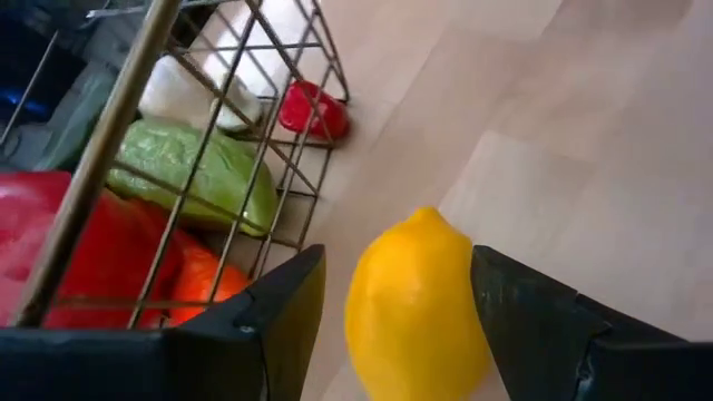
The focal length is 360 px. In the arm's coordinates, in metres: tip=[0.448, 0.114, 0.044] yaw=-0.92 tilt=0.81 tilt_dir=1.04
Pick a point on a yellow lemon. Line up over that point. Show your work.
Yellow lemon: at (419, 301)
Spot straight below the gripper: (393, 267)
Offset right in the picture ≈ 0.008 m
Offset up in the picture ≈ -0.011 m
Picture right, in the arm's axes = (cos(yaw), sin(yaw)) = (cos(-0.92), sin(-0.92)) = (0.606, -0.796)
Picture up, in the arm's axes = (-sin(yaw), cos(yaw)) = (0.796, 0.606)
Move = offset right × picture right + offset up × picture up = 0.008 × (0.606, -0.796) + (-0.011) × (0.796, 0.606) = (-0.004, -0.013) m
Target = tip + move = (0.448, 0.114) + (-0.004, -0.013) = (0.444, 0.101) m
Distance to move = √((-0.004)² + (-0.013)²) = 0.014 m
Lined up already (within 0.02 m)? 0.014 < 0.02, so yes
